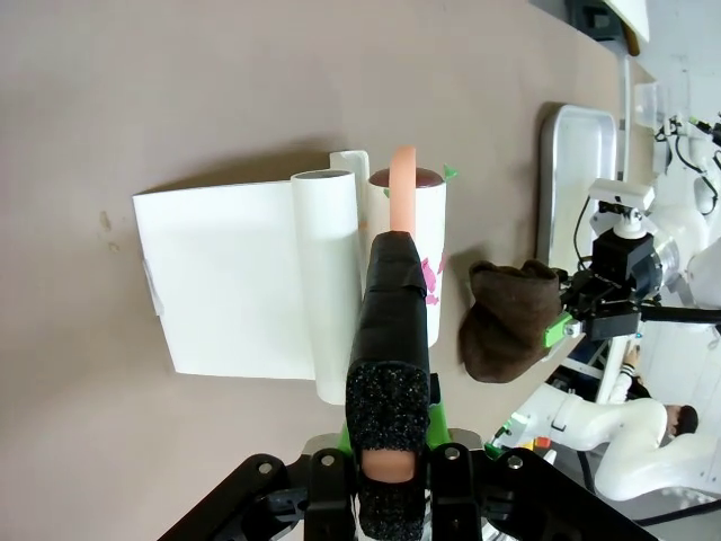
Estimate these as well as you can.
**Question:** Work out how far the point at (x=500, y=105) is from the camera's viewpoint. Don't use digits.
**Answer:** Thirty-seven centimetres

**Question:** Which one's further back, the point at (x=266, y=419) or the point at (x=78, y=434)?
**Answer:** The point at (x=266, y=419)

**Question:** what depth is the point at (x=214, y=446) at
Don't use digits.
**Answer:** Twenty-five centimetres

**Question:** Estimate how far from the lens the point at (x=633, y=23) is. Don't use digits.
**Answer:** Seventy-three centimetres

